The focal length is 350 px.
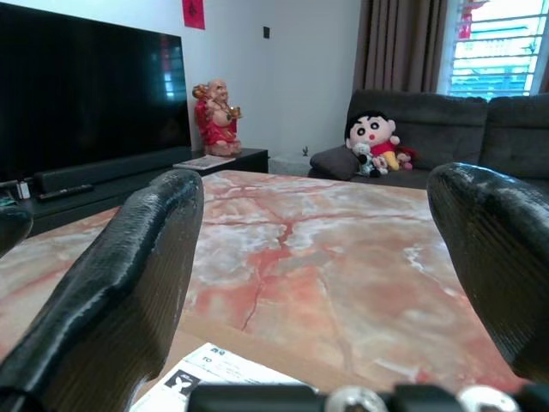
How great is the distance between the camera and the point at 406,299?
0.349 meters

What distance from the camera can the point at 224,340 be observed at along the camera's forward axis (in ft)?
0.974

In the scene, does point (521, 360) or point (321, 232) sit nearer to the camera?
point (521, 360)

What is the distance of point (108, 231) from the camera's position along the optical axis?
0.213ft

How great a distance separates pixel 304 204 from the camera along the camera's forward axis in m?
0.643

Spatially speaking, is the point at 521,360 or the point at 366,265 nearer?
the point at 521,360

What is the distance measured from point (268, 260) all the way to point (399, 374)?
0.210 meters

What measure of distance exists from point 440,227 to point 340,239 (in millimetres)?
397

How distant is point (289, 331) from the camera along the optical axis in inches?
12.04

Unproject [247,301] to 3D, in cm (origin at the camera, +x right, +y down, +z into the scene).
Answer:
(-2.5, 10.2, 35.0)

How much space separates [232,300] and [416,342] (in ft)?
0.568

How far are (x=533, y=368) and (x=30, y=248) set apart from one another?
57.3 cm

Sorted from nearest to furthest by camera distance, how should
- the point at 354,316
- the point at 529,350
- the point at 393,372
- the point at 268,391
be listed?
the point at 268,391 < the point at 529,350 < the point at 393,372 < the point at 354,316

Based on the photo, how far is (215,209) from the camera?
0.625m

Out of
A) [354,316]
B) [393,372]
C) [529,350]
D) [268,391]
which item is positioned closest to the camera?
[268,391]

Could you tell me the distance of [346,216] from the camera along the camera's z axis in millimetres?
580

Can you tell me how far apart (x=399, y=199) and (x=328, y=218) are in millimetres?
177

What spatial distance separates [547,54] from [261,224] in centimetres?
226.4

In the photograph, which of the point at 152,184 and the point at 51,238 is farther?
the point at 51,238

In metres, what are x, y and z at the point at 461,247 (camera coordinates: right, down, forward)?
(0.047, 0.012, 0.086)

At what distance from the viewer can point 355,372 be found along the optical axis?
25.9cm

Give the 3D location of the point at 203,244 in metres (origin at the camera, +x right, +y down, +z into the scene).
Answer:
(-0.096, 0.061, 0.484)

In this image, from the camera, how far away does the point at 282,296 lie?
359 mm
